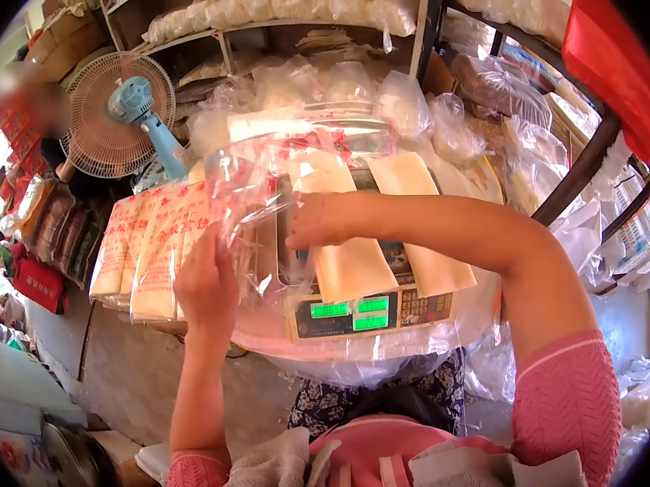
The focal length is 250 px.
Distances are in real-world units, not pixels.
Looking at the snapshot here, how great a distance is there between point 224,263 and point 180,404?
0.19m

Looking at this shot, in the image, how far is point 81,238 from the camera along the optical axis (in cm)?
97.5

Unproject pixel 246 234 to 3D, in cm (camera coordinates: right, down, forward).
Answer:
(-14.7, -1.7, 45.4)

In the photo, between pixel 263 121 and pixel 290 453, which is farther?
pixel 263 121

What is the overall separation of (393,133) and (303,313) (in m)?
0.54

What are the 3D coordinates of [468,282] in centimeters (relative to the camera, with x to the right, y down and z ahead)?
(22.8, 6.0, 34.7)

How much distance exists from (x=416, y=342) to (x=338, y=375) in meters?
0.17

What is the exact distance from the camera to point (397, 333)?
450 mm

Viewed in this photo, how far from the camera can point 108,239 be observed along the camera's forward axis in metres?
0.44

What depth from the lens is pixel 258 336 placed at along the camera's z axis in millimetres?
453

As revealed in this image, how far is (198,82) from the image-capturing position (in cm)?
88.6

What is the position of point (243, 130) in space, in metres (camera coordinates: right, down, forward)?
(-0.212, -0.299, 0.589)

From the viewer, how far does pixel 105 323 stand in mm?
929

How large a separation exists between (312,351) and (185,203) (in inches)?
15.65

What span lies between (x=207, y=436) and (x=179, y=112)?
1.01 meters

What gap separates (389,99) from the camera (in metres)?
0.64

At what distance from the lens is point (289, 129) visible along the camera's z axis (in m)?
0.62

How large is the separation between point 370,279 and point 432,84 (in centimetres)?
104.7

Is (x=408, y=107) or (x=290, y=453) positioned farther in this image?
(x=408, y=107)

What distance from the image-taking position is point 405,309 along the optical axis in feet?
1.39
